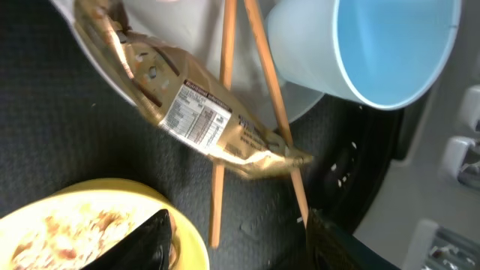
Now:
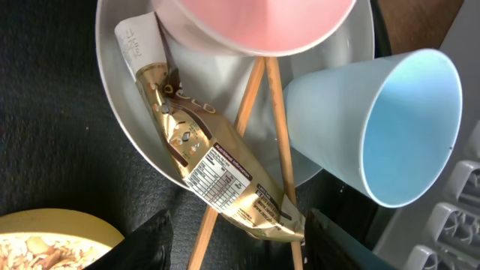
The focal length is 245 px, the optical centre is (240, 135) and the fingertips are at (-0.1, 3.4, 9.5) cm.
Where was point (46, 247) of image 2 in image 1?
[96, 213]
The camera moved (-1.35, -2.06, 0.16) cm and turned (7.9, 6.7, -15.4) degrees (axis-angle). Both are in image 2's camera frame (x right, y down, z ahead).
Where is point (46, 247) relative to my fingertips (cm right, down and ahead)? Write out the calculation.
In image 1: (96, 213)
Lens distortion: small
Without the rotation = (96, 213) rotated by (-7.9, -6.7, 15.4) degrees = (23, 209)
Shift in y = 209 - 247 = -38 px
Pixels from centre = 209 - 135 = 74 px
Depth = (focal length * move down - pixels from centre * move ahead) / shift = (245 * (-2.06) - 74 * 0.16) / (-38) = (-504.7 - 11.84) / (-38) = -516.54 / (-38) = 13.6 cm
Right of the camera: about -11.0 cm
Down from the camera: about 6.3 cm
Offset = (right, down, depth) - fingertips = (-11.0, 6.3, 13.6) - (-0.1, 3.4, 9.5) = (-10.9, 2.9, 4.1) cm
Would the fingertips close on that exact spot? no
